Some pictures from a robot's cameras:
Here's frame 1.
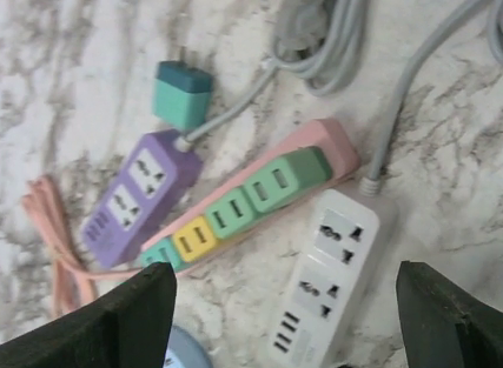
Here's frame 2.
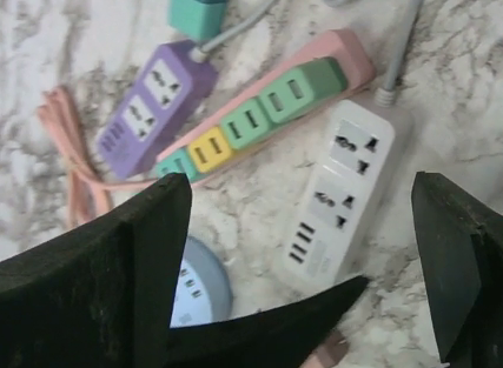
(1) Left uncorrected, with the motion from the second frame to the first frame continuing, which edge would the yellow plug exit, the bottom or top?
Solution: bottom
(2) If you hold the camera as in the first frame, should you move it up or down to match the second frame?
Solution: down
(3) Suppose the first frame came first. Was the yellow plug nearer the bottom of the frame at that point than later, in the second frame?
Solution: yes
